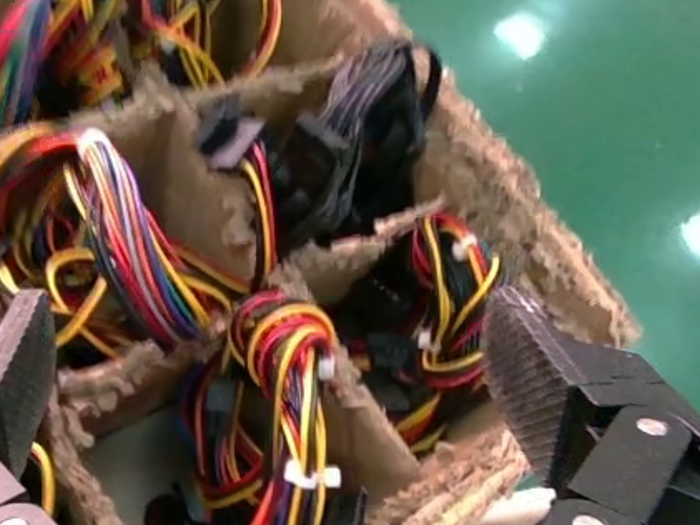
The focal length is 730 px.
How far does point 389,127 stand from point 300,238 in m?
0.07

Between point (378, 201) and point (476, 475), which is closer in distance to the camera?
point (476, 475)

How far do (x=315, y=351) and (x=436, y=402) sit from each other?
76 millimetres

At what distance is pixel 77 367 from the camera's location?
238 millimetres

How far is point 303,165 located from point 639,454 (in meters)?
0.18

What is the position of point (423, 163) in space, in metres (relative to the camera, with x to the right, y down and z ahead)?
(0.030, -0.042, 0.322)

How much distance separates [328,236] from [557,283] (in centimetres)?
9.3

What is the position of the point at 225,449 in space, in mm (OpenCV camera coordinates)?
(-47, 71, 270)

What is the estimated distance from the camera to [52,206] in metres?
0.27

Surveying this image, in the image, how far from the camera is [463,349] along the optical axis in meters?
0.28

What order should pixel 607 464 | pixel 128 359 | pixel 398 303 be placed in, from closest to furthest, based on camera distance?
pixel 607 464 < pixel 128 359 < pixel 398 303

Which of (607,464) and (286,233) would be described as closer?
(607,464)

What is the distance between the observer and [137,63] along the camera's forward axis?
0.30m

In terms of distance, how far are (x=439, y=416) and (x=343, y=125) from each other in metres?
0.12

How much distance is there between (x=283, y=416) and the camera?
0.22 metres

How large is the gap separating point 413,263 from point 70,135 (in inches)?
5.61

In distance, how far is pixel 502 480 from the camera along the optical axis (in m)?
0.24

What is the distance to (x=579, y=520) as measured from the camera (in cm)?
8.8

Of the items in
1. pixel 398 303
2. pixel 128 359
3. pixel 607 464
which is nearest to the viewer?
pixel 607 464

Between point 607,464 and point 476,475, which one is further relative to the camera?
point 476,475

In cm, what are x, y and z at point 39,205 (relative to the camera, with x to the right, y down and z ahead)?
(-12.0, -2.2, 26.5)

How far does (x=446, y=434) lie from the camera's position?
0.960 ft

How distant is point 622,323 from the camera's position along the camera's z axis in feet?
0.99
